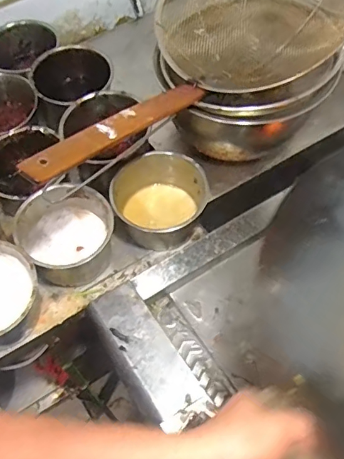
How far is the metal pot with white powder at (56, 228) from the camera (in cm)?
78.1
